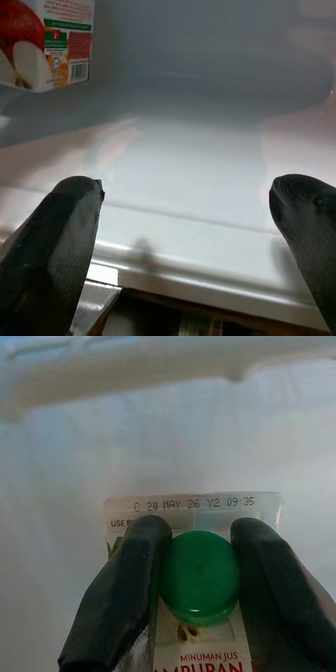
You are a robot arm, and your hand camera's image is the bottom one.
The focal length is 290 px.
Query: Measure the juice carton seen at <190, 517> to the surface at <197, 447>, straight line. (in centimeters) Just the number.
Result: 9.3
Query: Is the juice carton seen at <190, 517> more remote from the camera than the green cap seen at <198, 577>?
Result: Yes
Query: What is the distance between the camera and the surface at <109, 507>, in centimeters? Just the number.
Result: 10.8
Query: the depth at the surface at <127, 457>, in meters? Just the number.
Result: 0.186
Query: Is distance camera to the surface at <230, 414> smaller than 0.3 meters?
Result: Yes
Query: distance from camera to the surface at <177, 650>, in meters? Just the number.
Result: 0.090
